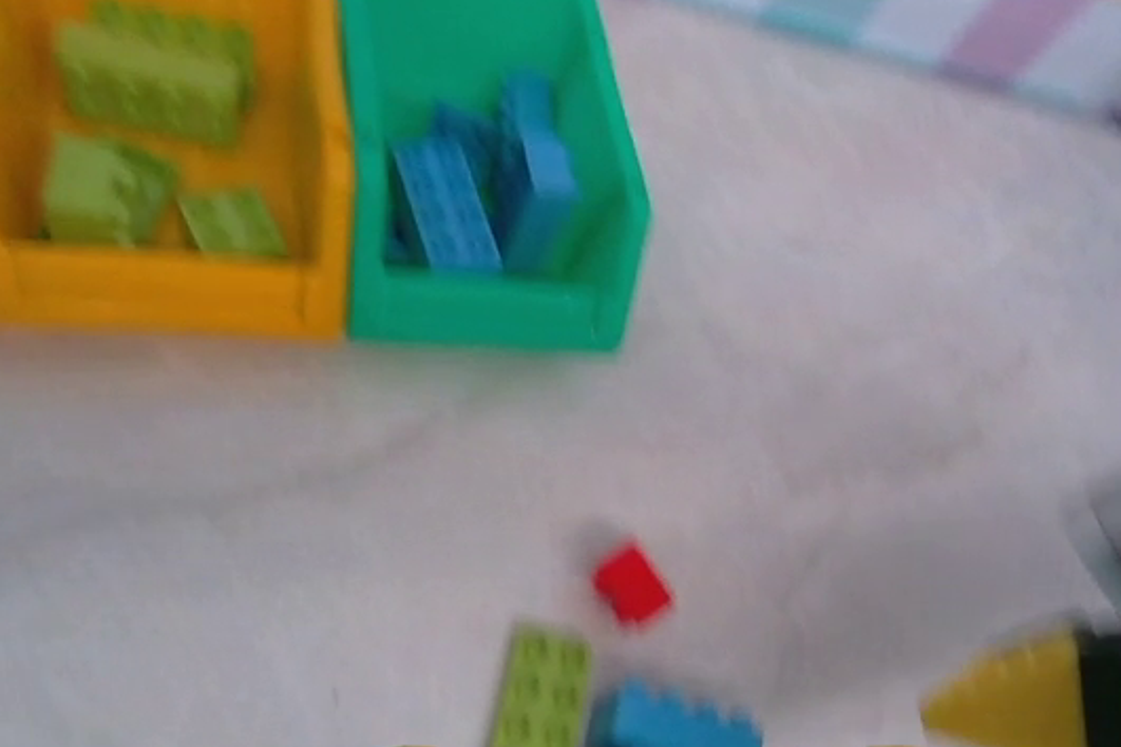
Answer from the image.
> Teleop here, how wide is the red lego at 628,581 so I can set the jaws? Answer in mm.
Around 24 mm across.
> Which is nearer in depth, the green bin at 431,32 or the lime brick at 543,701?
The lime brick is closest.
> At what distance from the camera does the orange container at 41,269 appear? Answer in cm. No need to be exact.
The orange container at 41,269 sits about 28 cm away.
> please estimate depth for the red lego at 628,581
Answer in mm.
It's roughly 337 mm from the lens.
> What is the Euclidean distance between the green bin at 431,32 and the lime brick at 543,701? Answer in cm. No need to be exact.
Just about 32 cm.
